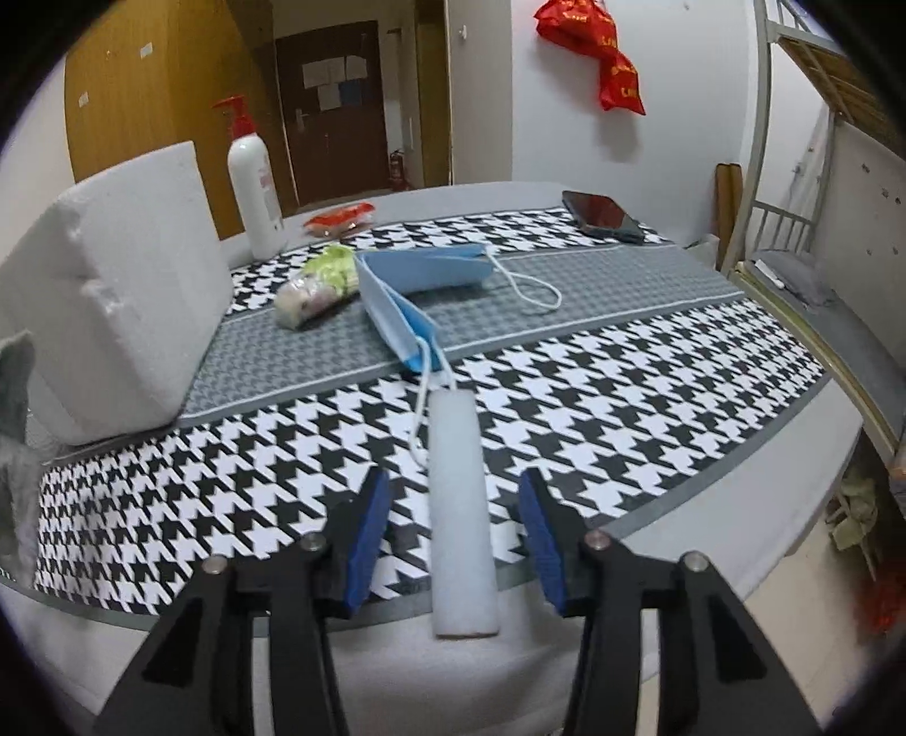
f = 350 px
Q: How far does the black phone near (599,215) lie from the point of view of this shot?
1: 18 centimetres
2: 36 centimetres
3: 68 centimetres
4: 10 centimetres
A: 2
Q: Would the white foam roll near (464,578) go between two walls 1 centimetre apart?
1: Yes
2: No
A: 2
